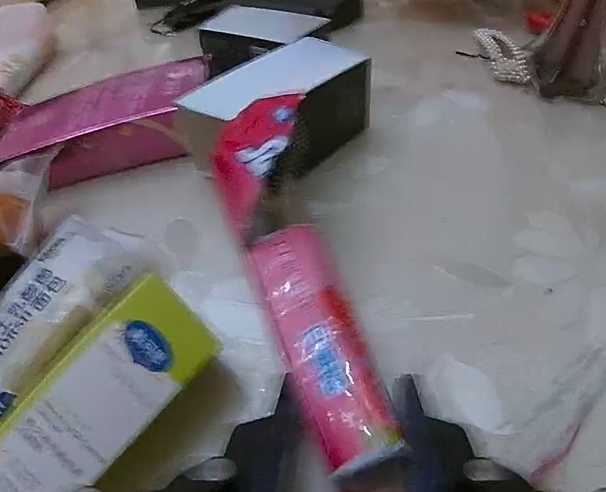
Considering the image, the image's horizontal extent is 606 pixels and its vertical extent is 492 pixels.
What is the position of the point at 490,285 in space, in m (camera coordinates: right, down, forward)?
(0.067, 0.014, 0.146)

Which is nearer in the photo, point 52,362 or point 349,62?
point 52,362

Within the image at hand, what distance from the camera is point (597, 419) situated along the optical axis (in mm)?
109

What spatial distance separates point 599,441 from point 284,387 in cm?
10.1

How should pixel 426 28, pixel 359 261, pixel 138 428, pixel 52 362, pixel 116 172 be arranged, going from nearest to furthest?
pixel 138 428, pixel 52 362, pixel 359 261, pixel 116 172, pixel 426 28

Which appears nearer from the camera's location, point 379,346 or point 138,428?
point 138,428

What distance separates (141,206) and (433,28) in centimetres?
25.0

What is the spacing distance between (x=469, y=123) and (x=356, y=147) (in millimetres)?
64

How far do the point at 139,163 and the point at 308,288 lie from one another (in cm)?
13.0

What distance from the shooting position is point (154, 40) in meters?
0.32

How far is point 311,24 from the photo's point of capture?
0.21 metres

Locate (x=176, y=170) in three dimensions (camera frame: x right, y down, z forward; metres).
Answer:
(-0.061, -0.037, 0.202)

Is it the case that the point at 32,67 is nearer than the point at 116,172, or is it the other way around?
the point at 116,172

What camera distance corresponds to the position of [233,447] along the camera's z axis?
89mm

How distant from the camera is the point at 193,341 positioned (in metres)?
0.11

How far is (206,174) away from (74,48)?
0.901 feet

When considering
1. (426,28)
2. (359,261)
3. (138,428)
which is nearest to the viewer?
(138,428)

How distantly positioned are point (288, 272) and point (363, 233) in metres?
0.05

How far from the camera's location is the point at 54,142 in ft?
0.61

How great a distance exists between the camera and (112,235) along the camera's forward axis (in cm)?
16.8

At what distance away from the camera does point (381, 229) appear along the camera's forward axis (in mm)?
167

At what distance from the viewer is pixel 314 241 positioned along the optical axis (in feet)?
0.43

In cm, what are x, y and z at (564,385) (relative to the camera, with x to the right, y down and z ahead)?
(8.5, 4.5, 11.9)
